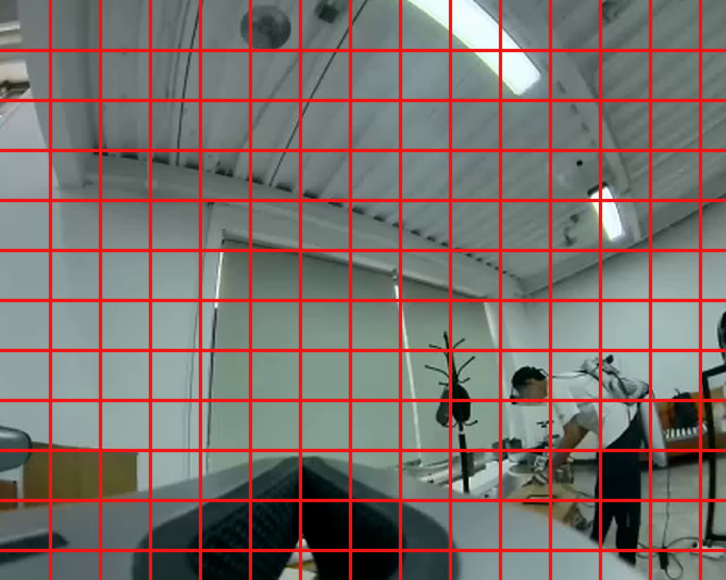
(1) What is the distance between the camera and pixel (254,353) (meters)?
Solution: 1.67m.
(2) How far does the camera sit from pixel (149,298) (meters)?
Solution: 1.25m.
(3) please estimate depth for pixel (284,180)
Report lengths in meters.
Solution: 2.00m.
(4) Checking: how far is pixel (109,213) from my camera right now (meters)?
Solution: 1.28m.
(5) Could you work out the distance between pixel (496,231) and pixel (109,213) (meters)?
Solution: 3.61m.
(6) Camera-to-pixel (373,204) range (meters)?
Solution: 2.44m.
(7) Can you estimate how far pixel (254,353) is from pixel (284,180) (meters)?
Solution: 1.36m.
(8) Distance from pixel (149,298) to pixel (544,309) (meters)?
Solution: 4.80m.
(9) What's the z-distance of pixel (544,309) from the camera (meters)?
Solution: 3.90m.
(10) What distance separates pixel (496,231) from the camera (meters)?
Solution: 3.04m.
